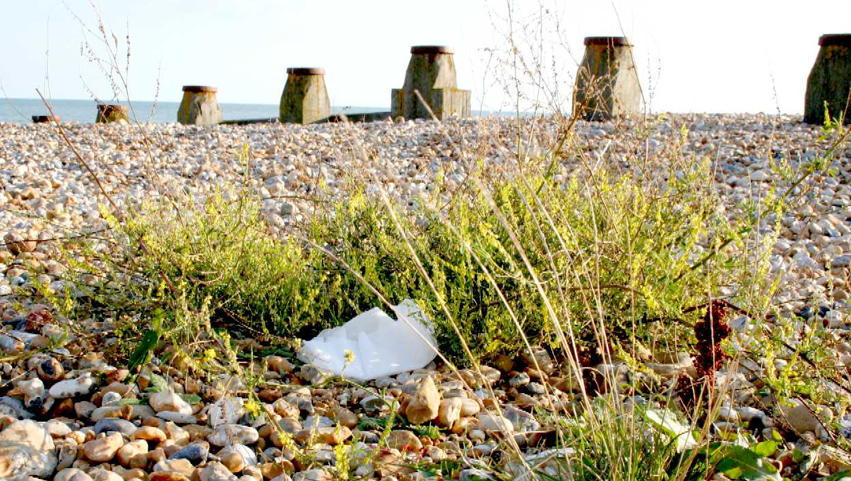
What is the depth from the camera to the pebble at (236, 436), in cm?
201.6
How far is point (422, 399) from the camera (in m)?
2.127
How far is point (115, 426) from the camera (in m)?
2.049
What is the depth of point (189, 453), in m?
1.916
